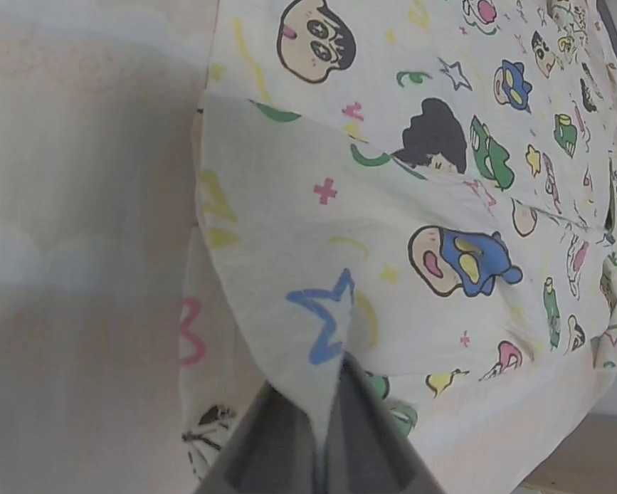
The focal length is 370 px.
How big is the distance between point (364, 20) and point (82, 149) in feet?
0.452

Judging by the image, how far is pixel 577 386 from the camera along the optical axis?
286mm

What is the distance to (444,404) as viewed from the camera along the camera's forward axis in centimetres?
17.2

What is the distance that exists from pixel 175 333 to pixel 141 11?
10.3cm

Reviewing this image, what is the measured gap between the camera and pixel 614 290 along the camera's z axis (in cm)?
28.7

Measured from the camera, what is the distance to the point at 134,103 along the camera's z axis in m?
0.100

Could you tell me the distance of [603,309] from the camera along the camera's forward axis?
281mm

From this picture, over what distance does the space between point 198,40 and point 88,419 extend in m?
0.122

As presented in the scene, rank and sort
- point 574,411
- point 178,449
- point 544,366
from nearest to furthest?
point 178,449
point 544,366
point 574,411

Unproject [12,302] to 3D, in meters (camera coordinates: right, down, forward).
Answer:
(-0.076, 0.018, 0.082)

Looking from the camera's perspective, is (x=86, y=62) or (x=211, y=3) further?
(x=211, y=3)

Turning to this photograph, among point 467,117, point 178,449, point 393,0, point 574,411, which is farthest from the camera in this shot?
point 574,411

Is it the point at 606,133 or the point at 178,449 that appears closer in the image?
the point at 178,449

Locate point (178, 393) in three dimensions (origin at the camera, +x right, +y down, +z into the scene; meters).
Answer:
(-0.038, 0.044, 0.105)

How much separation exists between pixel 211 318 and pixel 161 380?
0.023 metres

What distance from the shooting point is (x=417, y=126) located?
158 millimetres

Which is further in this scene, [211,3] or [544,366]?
[544,366]

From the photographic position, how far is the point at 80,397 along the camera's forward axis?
9.0 centimetres

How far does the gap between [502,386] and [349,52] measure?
20.5cm

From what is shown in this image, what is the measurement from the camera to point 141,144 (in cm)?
10.1

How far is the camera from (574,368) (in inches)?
10.97

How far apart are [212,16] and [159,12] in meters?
0.020

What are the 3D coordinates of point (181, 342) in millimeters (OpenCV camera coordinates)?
(-37, 29, 107)
